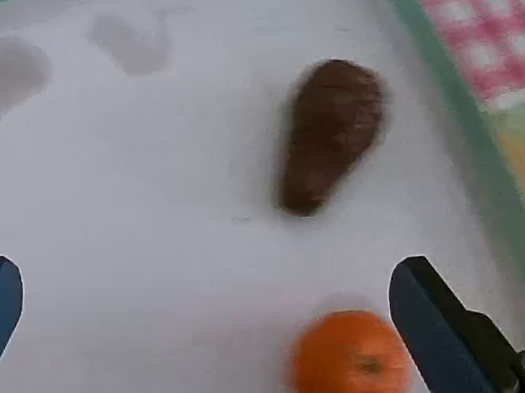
Tearing strips off a print of this image starting at its bottom, which of the orange at column 348, row 362 or the wrinkled dark fruit at column 340, row 102 is torn away first? Return JSON. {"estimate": "the orange"}
Which of the orange at column 348, row 362 or the wrinkled dark fruit at column 340, row 102 leaves more empty space between itself and the bottom of the image? Return JSON. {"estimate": "the wrinkled dark fruit"}
Which half of the photo should I crop off to remove the orange at column 348, row 362, left or right? Return JSON. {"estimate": "right"}
